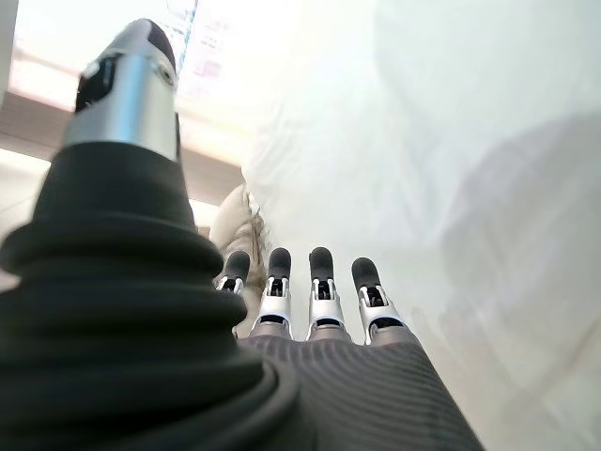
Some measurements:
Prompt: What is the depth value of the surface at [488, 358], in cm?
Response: About 32.0 centimetres from the camera.

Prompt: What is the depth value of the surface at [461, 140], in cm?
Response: About 33.2 centimetres from the camera.

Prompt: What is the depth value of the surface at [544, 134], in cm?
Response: About 27.7 centimetres from the camera.

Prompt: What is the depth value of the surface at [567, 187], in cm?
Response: About 28.6 centimetres from the camera.

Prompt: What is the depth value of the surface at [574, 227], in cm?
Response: About 28.3 centimetres from the camera.

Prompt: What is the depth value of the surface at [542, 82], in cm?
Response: About 27.4 centimetres from the camera.

